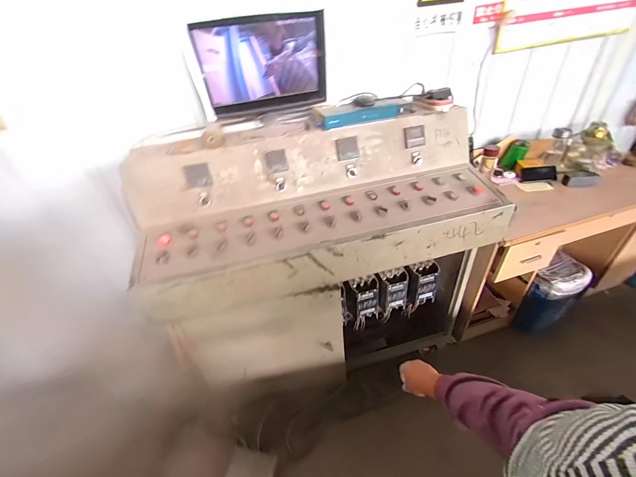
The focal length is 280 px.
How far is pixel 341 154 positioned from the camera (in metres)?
0.95

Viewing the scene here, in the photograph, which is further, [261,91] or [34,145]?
[34,145]

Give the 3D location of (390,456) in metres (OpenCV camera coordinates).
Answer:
(0.286, 0.864, 1.090)

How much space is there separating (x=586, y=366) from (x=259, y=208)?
1865 millimetres

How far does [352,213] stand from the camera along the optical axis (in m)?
0.88

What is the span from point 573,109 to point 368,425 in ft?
6.11

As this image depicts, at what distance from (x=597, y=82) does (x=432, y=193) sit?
55.11 inches

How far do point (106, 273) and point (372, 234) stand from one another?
1.21 meters

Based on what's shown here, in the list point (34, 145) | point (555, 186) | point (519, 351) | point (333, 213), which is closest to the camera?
point (333, 213)

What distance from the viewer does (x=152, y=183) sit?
868 mm

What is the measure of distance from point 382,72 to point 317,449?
5.552ft

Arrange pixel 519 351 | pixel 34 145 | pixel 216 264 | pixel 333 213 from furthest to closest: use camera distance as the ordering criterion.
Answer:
pixel 519 351, pixel 34 145, pixel 333 213, pixel 216 264

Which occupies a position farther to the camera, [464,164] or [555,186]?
[555,186]

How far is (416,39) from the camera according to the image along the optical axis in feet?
3.72

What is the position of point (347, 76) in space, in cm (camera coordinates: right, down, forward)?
(14.7, -79.9, 135.8)

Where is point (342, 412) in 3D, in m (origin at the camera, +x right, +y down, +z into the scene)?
(0.113, 0.782, 1.241)

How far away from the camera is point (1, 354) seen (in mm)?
1362

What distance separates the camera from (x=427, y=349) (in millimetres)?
1502

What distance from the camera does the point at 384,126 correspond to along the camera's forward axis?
36.32 inches

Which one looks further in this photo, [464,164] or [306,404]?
[306,404]

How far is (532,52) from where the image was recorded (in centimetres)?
124.3

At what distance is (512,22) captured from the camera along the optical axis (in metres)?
1.18

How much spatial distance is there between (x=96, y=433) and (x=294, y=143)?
204.0 centimetres
